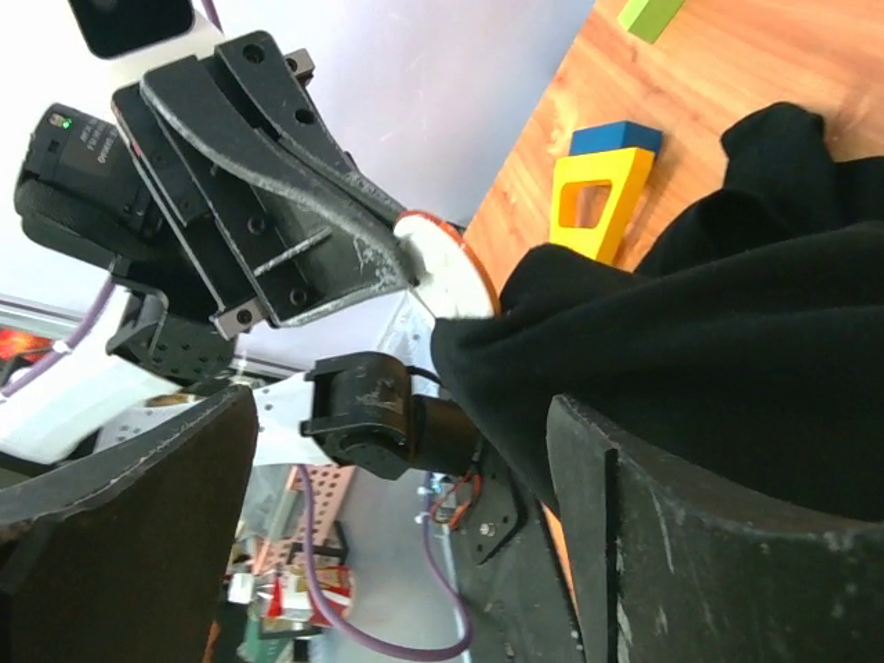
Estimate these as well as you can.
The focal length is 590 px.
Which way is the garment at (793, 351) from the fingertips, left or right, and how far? right by 9.5 cm
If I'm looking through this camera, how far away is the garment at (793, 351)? around 14.2 cm
